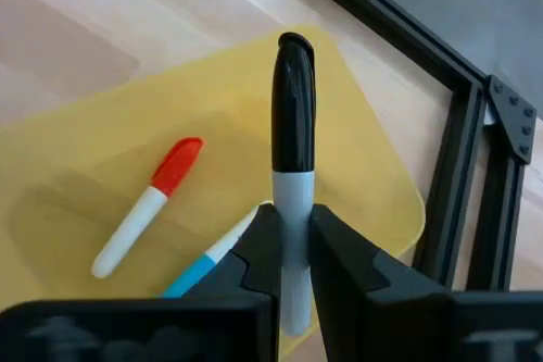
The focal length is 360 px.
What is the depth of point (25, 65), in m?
0.190
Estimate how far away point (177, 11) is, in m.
0.232
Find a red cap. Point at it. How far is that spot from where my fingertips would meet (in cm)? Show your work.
Where the fingertips would meet: pixel (302, 226), depth ≈ 10.9 cm
Red cap: pixel (175, 166), depth ≈ 19.7 cm
Ahead = object depth - fingertip depth = 19.7 - 10.9 = 8.8 cm
Right of the fingertips ≈ -6.2 cm
Down from the fingertips ≈ -1.8 cm
Total distance = sqrt(ahead^2 + right^2 + down^2) = sqrt(8.8^2 + (-6.2)^2 + (-1.8)^2) = 10.9 cm
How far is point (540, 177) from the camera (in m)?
0.342
